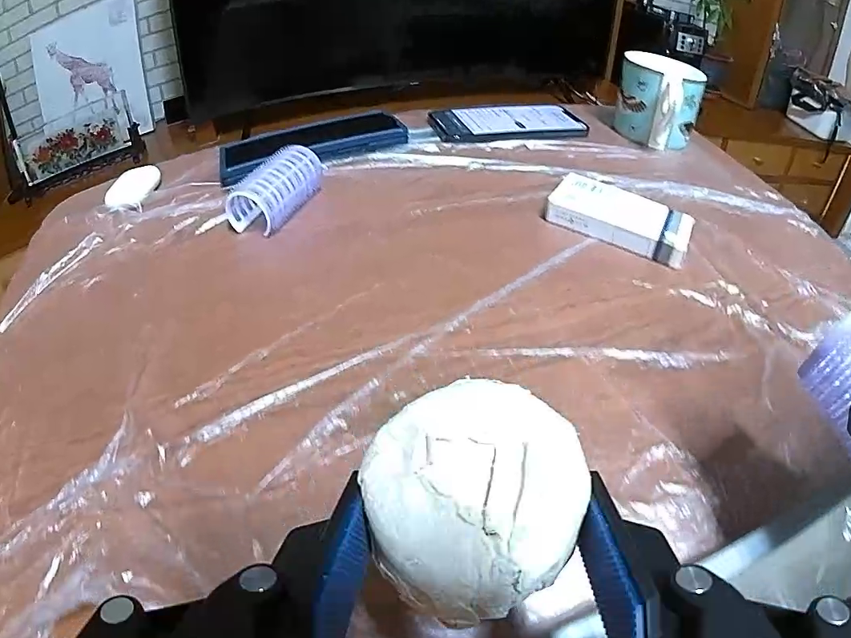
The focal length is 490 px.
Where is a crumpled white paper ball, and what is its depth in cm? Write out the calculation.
Pixel: (473, 500)
Edge pixels: (369, 528), (589, 471)
Size in pixels = √((589 − 369)² + (528 − 471)²) = 227 px
Real size ≈ 5.0 cm
Distance = focal length × real size / size in pixels = 490 × 5.0 / 227 = 10.8 cm
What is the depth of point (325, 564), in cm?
8.2
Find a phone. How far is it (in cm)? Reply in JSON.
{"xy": [509, 123], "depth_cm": 41.3}
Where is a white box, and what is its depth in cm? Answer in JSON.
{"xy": [616, 218], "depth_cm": 29.9}
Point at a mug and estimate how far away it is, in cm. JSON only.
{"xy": [663, 98], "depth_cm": 37.8}
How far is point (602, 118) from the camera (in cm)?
46.8
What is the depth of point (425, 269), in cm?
27.8
